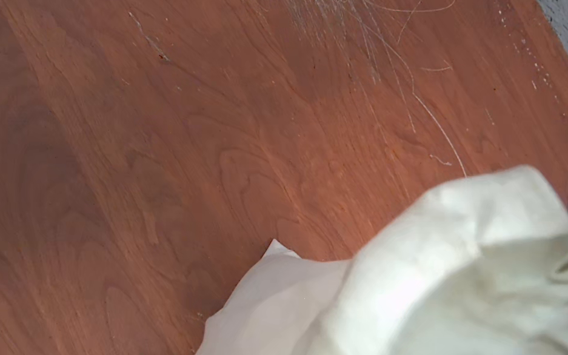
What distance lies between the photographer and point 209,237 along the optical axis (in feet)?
1.11

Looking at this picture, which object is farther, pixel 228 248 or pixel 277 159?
pixel 277 159

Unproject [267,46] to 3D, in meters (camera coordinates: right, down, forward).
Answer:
(-0.016, -0.115, 0.423)

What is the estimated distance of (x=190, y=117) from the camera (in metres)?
0.37

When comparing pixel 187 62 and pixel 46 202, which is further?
pixel 187 62

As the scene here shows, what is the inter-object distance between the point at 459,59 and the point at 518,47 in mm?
98

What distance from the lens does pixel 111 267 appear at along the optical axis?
308mm

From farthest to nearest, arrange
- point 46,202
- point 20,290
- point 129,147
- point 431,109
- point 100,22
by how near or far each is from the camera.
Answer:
point 431,109, point 100,22, point 129,147, point 46,202, point 20,290

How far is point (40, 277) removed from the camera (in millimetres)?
292

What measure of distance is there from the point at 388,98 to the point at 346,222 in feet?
0.47

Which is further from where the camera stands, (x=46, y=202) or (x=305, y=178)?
(x=305, y=178)

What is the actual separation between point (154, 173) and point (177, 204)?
0.100 feet

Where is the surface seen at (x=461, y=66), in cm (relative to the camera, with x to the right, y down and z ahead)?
(20.5, -11.4, 49.3)

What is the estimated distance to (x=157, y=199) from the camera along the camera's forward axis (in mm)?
337

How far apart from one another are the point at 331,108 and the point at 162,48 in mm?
165

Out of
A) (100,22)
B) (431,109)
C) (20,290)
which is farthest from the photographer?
(431,109)

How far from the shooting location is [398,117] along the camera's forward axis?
1.445 ft

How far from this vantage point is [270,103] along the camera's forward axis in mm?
401

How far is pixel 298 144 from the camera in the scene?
0.39m

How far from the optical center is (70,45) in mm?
365

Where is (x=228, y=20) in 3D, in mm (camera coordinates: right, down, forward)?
(-53, -136, 421)

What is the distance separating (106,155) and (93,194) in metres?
0.03
